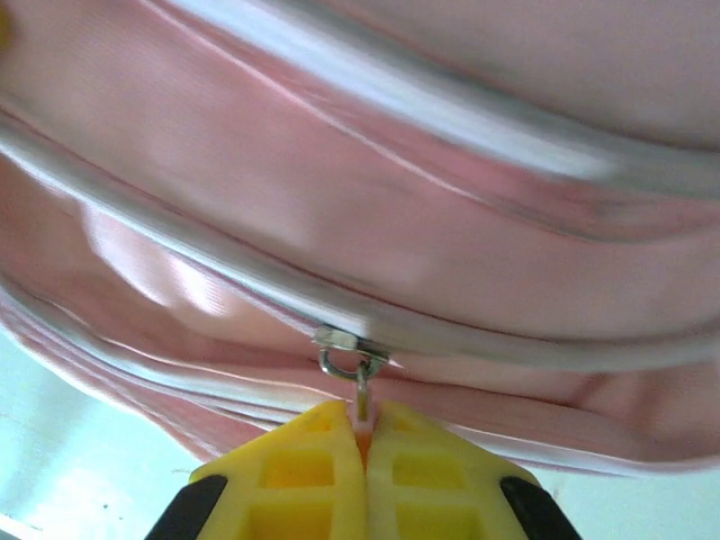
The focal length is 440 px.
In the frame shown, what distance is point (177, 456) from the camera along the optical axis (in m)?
0.210

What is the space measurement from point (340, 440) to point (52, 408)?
213mm

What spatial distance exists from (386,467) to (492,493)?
17mm

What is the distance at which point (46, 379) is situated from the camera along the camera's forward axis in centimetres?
21.8

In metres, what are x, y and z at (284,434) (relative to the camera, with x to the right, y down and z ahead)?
(-0.013, 0.028, 0.076)

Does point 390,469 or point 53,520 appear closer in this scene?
point 390,469

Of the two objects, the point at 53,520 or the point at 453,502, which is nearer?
the point at 453,502

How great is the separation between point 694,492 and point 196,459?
0.210m

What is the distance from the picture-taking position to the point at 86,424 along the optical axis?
0.217 meters

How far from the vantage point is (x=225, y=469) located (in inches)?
2.62

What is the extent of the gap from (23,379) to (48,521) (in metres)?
0.077

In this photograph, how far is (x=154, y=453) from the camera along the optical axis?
8.36 inches

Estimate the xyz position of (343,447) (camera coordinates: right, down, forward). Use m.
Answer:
(-0.002, 0.029, 0.073)

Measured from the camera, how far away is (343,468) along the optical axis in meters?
0.068

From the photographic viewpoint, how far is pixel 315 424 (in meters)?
0.081

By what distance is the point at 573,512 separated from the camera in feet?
0.592
